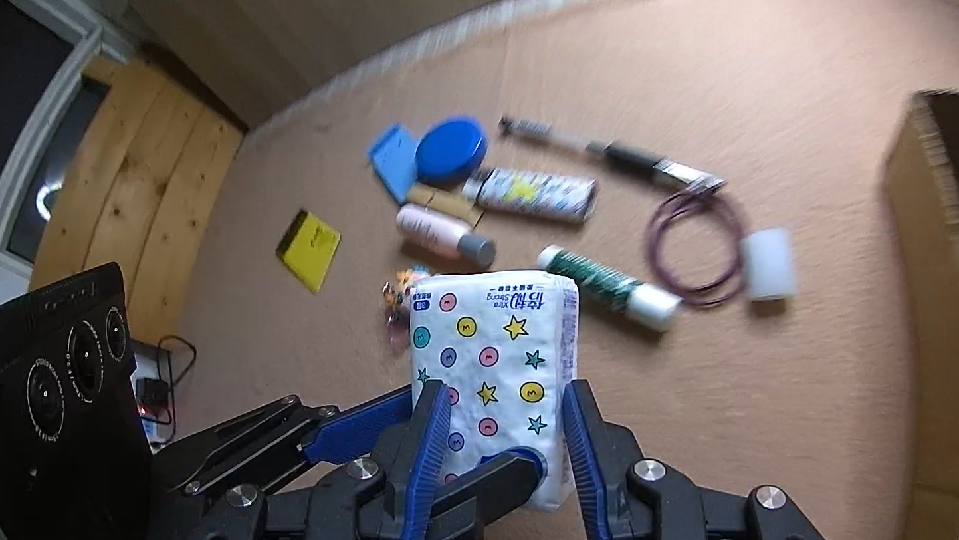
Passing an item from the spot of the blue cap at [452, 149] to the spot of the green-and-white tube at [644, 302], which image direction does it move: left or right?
right

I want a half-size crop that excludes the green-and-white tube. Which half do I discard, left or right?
right

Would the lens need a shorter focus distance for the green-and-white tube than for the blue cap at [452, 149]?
yes

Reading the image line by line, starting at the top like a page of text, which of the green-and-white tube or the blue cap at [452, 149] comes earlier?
the blue cap

